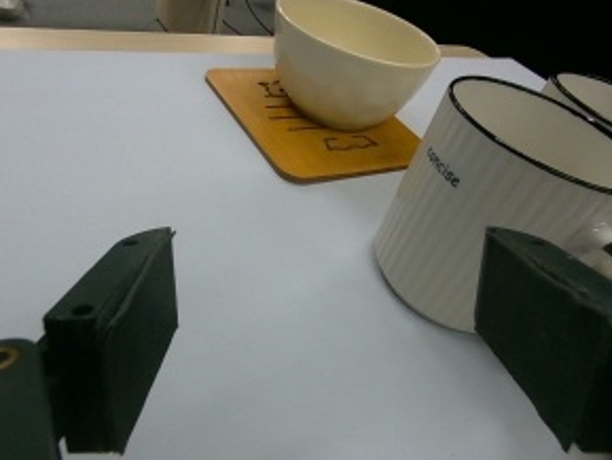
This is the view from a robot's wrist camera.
Please tell me the depth of the point at [583, 306] as seen from the camera.
A. 28 millimeters
B. 71 millimeters
C. 44 millimeters
B
Am I right that the point at [367, 85] is closer to the camera than the point at [522, 223], or not?
A. No
B. Yes
A
Does the point at [204, 43] lie farther from the camera than the point at [424, 47]?
A. No
B. Yes
B
How much is the distance from the point at [583, 306] to the point at [522, 223]?
A. 166 millimeters
B. 114 millimeters
B
Distance of the point at [579, 87] from the lens?
A. 269 millimeters
B. 67 millimeters
C. 107 millimeters
D. 170 millimeters
A
Judge whether the point at [295, 49] lies more than 230 millimeters away from the camera.
A. No
B. Yes
B
